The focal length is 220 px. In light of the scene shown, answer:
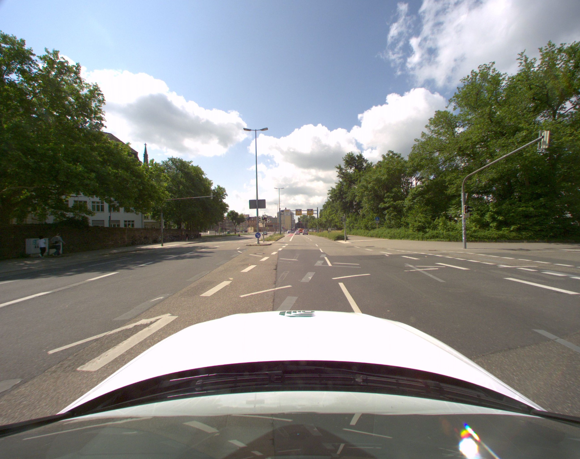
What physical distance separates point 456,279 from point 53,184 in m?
24.0

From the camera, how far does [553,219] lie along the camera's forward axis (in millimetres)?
18028

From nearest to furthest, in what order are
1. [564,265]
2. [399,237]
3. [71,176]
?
1. [564,265]
2. [71,176]
3. [399,237]

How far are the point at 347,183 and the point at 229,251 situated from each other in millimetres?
40176

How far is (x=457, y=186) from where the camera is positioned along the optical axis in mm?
21415

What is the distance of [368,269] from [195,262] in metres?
8.09

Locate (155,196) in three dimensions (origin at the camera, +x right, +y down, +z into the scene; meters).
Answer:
(-14.47, -3.29, 22.66)

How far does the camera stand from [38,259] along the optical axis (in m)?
15.1

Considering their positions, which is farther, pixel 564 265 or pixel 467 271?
pixel 564 265

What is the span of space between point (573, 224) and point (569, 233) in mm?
1158

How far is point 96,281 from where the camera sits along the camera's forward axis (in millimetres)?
7341

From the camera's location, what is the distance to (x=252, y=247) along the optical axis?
734 inches

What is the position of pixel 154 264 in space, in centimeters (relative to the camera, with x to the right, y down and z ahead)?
(-702, 179, 1095)

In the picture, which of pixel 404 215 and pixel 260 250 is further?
pixel 404 215

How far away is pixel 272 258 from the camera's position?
11.3 metres

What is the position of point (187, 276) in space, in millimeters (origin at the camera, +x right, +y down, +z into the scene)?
(-3559, 1602, 7238)

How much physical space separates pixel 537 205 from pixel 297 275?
950 inches

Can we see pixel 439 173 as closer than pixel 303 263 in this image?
No

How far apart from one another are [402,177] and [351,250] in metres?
24.0

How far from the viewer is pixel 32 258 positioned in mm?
15287

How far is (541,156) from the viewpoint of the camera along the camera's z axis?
18938mm

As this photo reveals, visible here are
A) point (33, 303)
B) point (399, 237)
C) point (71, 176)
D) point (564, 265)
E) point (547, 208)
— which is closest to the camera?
point (33, 303)

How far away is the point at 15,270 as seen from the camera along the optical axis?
11.1 metres
